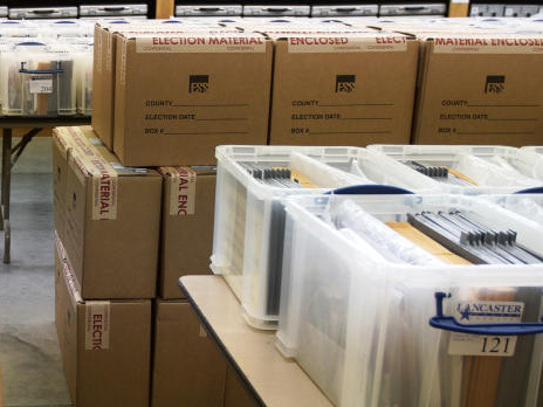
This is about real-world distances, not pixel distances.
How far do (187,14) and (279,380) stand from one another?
16.2ft

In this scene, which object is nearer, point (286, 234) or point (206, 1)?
point (286, 234)

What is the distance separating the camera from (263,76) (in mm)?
2663

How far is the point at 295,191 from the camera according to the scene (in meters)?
1.74

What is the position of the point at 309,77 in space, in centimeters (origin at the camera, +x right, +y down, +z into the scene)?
(11, -35, 270)

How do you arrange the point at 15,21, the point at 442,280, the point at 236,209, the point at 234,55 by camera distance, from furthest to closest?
the point at 15,21
the point at 234,55
the point at 236,209
the point at 442,280

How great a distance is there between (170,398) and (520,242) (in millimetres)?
1546

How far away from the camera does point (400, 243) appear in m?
1.47

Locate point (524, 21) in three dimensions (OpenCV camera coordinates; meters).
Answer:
(1.31, -0.94, 5.03)

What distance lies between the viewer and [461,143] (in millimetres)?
2865

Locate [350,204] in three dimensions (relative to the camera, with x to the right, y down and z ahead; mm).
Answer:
(138, 1, 1685)

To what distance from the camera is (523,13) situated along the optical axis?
22.0 feet

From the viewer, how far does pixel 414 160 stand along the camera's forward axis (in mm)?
2169

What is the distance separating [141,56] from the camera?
257 centimetres

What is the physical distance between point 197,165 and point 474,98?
0.83 meters

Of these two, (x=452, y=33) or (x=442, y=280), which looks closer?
(x=442, y=280)

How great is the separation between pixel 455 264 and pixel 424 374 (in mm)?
165

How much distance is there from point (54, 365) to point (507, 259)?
2.06m

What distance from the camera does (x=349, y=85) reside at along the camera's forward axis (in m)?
2.72

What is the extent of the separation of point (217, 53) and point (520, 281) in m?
1.43

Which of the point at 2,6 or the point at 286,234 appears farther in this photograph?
the point at 2,6

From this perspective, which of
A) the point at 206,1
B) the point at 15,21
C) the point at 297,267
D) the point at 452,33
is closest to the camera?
the point at 297,267

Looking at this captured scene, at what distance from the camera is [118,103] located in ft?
8.97
